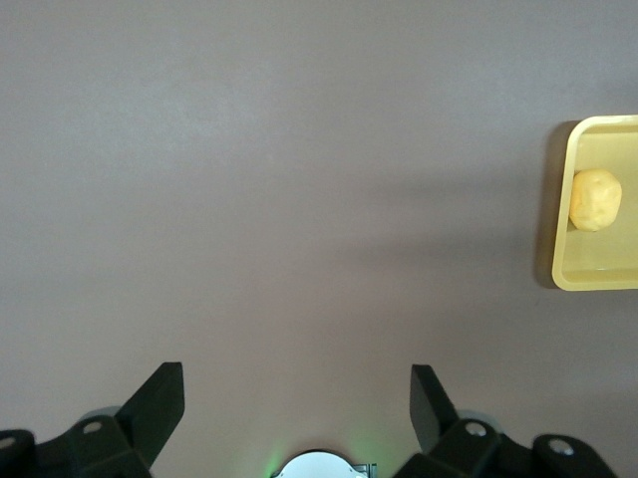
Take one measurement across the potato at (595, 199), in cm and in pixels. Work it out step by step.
Real span ~ 9.3 cm
Edges: (591, 231), (599, 168)
Apparent span = sqrt((599 - 591)**2 + (231 - 168)**2) = 64 px
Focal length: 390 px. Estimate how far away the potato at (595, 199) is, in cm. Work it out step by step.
Distance = focal length * real span / apparent span = 390 * 9.3 / 64 = 56.7 cm
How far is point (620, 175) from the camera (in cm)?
58.3
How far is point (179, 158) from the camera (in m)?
0.566
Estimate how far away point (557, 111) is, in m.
0.555
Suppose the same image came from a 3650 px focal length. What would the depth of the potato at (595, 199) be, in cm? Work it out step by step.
Distance = focal length * real span / apparent span = 3650 * 9.3 / 64 = 530.4 cm
